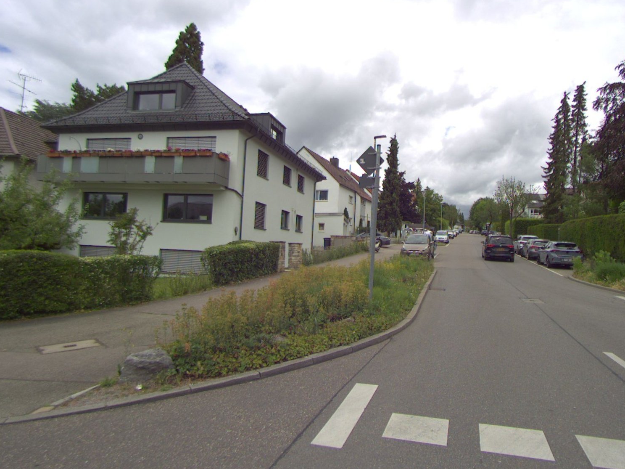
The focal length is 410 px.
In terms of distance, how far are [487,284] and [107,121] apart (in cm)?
1994

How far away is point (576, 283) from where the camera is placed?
14.1 m

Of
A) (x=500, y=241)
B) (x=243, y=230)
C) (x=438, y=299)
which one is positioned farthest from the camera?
(x=500, y=241)

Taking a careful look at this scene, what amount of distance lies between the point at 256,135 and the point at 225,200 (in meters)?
4.43

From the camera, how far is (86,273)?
30.1 ft

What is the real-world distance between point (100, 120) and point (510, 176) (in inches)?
1622

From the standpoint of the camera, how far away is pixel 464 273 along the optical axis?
16186 mm

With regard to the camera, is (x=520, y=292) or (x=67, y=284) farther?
(x=520, y=292)

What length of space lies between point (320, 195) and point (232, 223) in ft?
104

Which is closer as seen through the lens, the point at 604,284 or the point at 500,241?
the point at 604,284

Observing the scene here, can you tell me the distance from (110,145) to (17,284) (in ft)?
45.0

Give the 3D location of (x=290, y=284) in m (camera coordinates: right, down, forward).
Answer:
(-0.42, 0.92, 7.89)

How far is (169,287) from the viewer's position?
11177mm

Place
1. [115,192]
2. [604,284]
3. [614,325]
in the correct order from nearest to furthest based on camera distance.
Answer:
1. [614,325]
2. [604,284]
3. [115,192]

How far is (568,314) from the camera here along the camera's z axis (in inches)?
319

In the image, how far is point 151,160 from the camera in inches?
781

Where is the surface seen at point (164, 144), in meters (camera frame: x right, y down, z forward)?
(-6.88, -4.05, 19.66)

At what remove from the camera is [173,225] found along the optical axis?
2109 centimetres

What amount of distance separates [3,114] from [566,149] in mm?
52661

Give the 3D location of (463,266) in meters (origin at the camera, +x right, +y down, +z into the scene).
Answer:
(7.16, 1.44, 19.16)

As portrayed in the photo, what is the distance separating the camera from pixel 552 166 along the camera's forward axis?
48.1 meters

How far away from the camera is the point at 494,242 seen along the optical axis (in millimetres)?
24843
